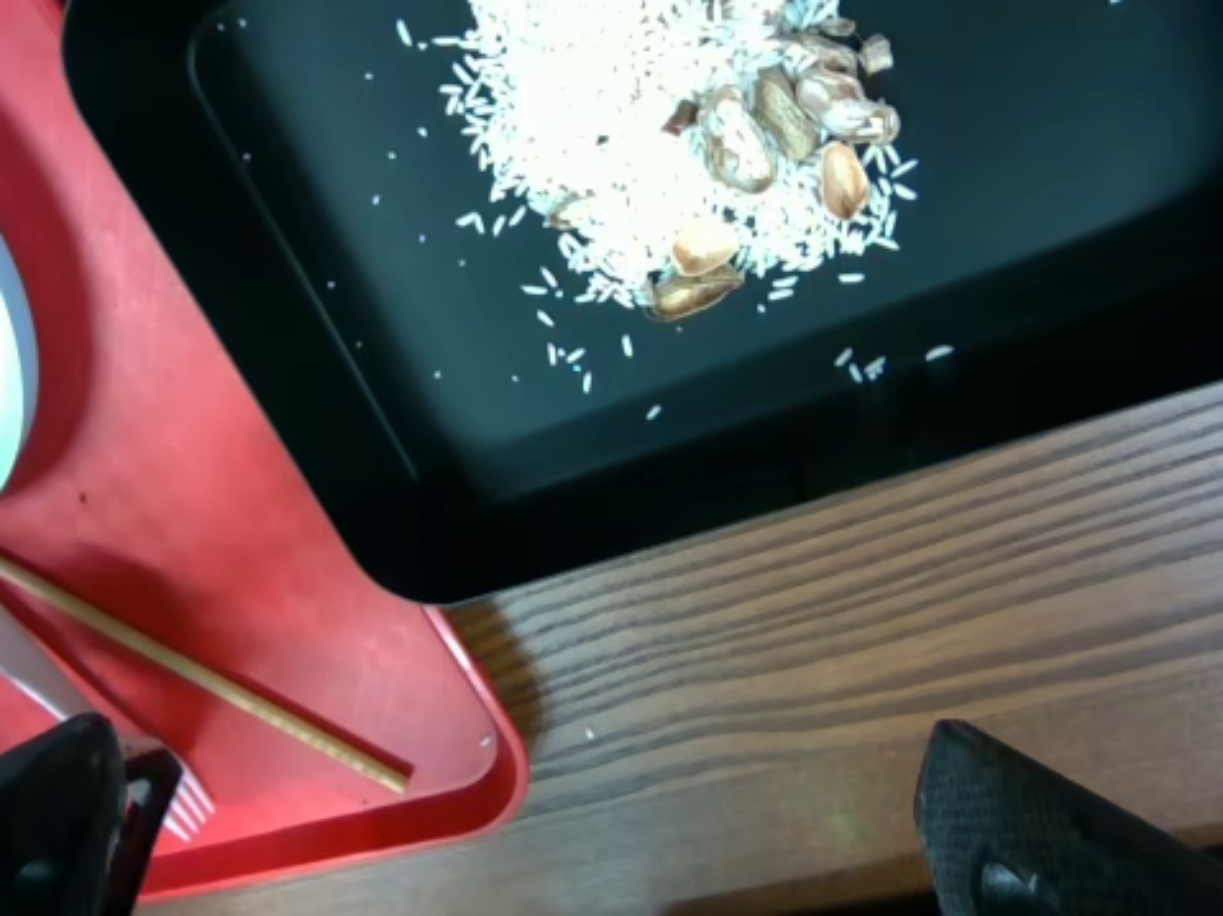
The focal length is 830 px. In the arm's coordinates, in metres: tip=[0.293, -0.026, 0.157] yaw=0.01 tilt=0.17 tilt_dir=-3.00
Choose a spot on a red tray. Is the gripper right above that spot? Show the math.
Red tray: at (159, 510)
Going straight down, the gripper lands at: (618, 330)
Offset right in the picture ≈ -0.165 m
Offset up in the picture ≈ -0.080 m
Picture right, in the arm's axes = (cos(yaw), sin(yaw)) = (cos(0.01), sin(0.01)) = (1.000, 0.010)
Picture up, in the arm's axes = (-sin(yaw), cos(yaw)) = (-0.010, 1.000)
Move = offset right * picture right + offset up * picture up = -0.165 * (1.000, 0.010) + (-0.080) * (-0.010, 1.000) = (-0.164, -0.082) m
Goal = tip + move = (0.293, -0.026) + (-0.164, -0.082) = (0.129, -0.108) m
Distance to move = sqrt((-0.164)^2 + (-0.082)^2) = 0.183 m
Lined up (within 0.02 m)? 0.183 >= 0.02, so no
